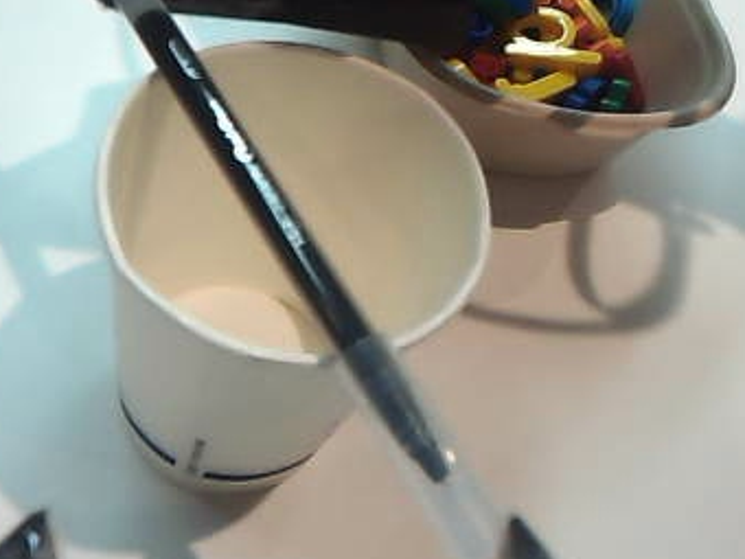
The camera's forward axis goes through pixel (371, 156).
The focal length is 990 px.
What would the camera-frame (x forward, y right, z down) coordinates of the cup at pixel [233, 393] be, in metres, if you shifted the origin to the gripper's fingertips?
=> 0.079, -0.015, 0.004
